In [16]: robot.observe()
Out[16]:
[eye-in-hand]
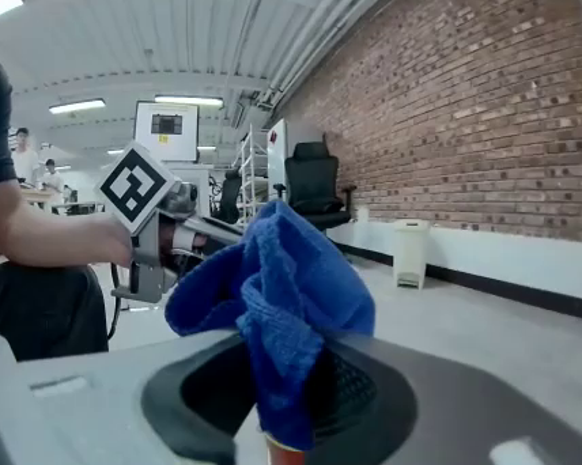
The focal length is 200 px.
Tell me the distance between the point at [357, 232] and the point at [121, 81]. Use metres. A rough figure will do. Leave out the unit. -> 4.2
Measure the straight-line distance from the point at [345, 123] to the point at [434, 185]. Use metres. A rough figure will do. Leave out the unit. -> 1.3
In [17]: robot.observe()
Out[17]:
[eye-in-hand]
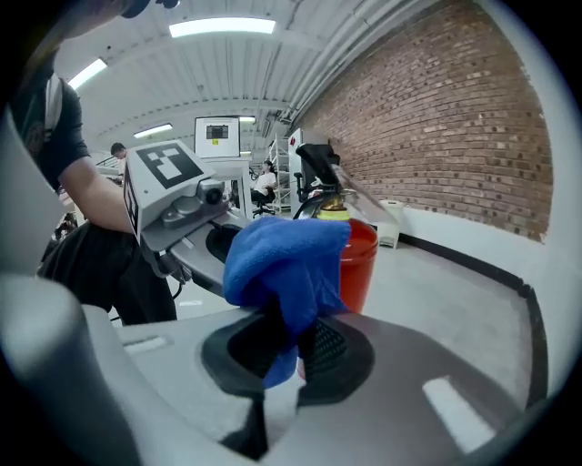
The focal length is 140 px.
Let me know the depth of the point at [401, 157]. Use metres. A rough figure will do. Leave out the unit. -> 1.1
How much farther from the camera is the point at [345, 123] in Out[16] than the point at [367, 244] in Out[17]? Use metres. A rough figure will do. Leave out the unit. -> 1.9
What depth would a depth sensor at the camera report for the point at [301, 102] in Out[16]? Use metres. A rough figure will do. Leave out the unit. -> 2.9
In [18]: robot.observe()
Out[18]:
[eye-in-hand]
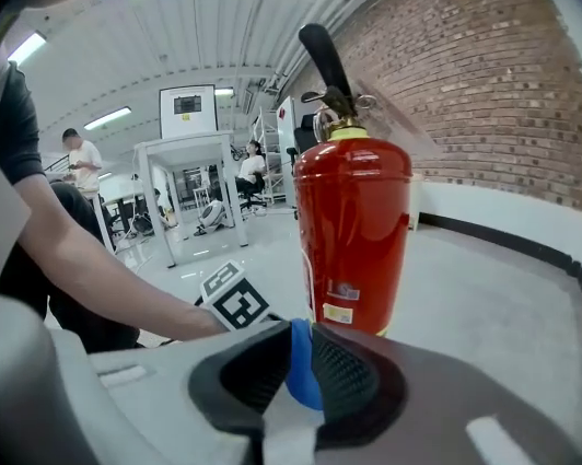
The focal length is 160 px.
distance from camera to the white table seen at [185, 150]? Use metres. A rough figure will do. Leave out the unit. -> 0.9
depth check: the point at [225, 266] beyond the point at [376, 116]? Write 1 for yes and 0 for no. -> 0
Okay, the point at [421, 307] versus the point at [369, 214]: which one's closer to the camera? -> point at [369, 214]
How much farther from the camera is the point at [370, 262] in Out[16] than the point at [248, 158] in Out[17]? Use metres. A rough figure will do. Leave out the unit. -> 0.8
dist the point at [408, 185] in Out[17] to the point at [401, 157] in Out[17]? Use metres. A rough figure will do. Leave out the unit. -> 0.3
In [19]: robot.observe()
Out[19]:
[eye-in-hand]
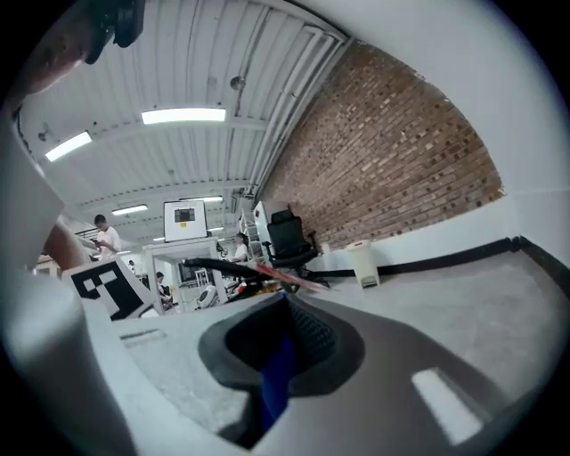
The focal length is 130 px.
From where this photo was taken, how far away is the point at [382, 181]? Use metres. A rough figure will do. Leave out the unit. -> 1.1
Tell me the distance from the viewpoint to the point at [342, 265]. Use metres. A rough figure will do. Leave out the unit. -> 1.6
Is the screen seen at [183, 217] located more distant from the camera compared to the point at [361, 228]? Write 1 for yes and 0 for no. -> 0
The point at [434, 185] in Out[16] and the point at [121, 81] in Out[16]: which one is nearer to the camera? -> point at [434, 185] in Out[16]
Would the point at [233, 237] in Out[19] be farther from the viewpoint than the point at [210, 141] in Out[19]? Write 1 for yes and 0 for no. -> 1
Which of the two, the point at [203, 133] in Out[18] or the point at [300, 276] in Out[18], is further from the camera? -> point at [203, 133] in Out[18]
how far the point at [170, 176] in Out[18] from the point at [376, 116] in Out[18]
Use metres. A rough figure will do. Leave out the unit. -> 2.1
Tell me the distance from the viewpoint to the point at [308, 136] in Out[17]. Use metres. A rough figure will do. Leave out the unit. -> 1.9
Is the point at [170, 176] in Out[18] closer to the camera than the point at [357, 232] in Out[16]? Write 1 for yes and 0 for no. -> 1
